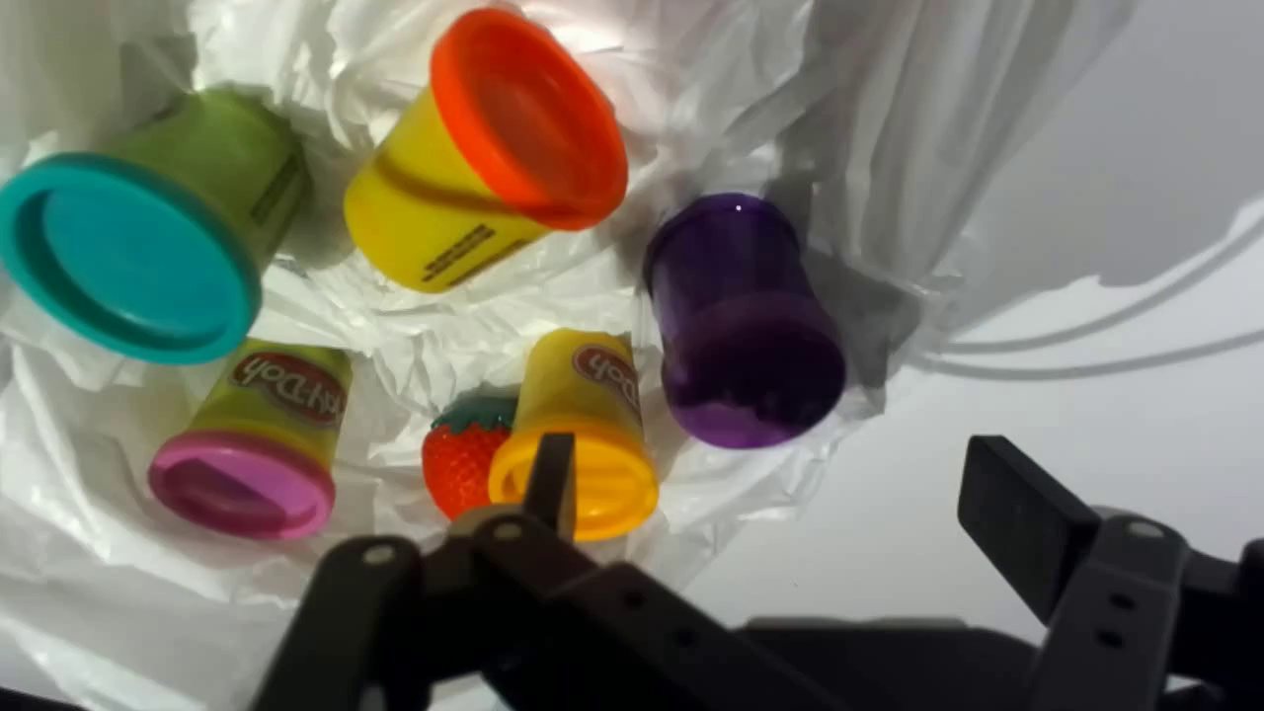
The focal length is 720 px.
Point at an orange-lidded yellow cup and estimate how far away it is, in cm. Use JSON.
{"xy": [434, 198], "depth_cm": 15.4}
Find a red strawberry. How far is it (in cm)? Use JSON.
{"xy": [460, 469], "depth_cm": 22.8}
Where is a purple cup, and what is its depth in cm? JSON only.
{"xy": [742, 316], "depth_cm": 16.3}
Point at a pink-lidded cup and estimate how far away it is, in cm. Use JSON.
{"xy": [243, 484], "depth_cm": 21.1}
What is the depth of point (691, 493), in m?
0.25
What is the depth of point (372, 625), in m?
0.09
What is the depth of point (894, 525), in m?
0.34
